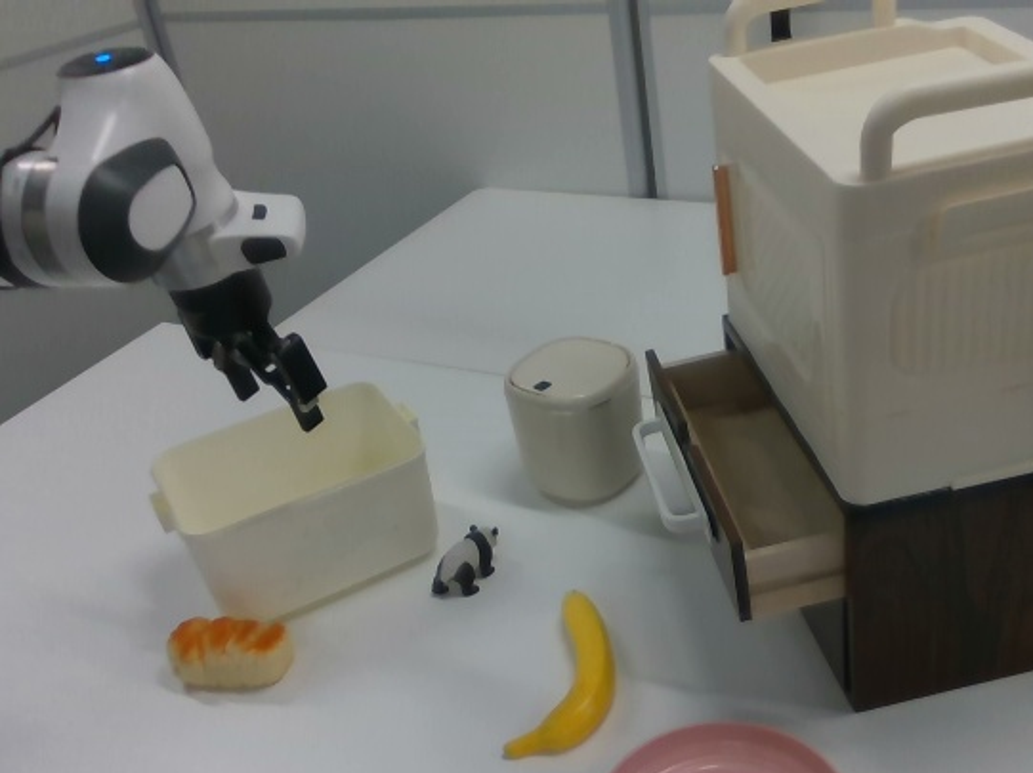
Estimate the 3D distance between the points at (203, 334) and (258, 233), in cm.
11.1
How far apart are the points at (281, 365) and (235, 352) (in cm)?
5.3
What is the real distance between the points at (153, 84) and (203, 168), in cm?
7.3
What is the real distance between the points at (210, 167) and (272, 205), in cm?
6.0
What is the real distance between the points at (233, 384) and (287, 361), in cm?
13.1
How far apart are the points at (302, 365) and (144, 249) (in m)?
0.198
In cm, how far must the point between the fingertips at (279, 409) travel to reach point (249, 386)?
4.4
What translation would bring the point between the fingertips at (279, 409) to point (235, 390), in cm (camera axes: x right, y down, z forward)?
-4.3, -1.8, 0.7
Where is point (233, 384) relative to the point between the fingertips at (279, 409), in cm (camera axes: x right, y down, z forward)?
-4.3, -2.3, 0.3
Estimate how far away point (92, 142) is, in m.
0.793
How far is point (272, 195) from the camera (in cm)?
95.1
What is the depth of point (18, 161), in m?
0.802
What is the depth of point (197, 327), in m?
0.962
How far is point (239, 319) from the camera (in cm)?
95.9
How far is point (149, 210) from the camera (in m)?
0.808
